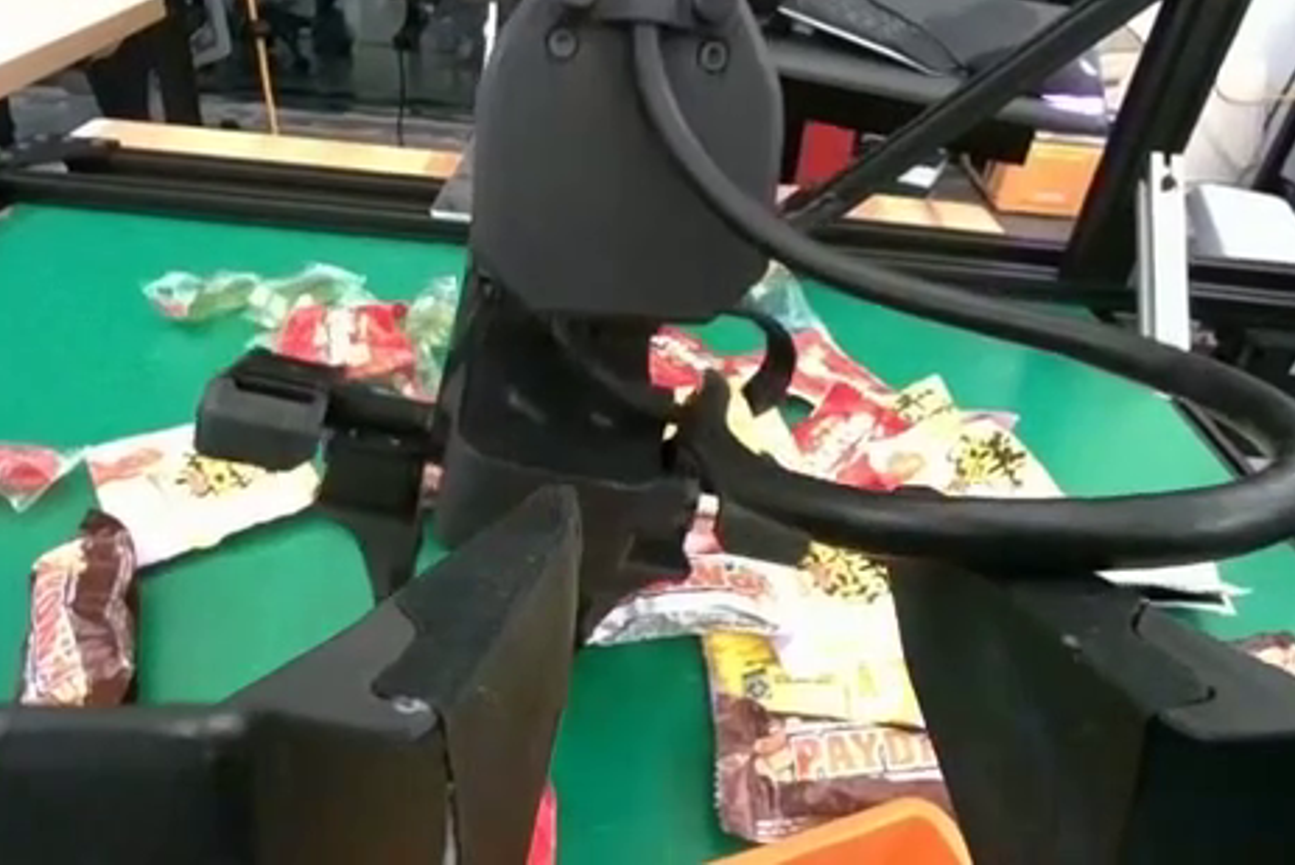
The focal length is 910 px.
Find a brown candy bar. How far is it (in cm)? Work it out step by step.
Pixel: (82, 586)
Opposite edges: (32, 610), (135, 610)
Apparent size = 135 − 32 = 103 px
Actual size ≈ 3.3 cm
Distance = focal length × actual size / apparent size = 910 × 3.3 / 103 = 29.2 cm
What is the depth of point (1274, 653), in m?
0.323
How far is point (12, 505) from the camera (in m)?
0.361
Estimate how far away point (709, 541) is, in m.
0.362
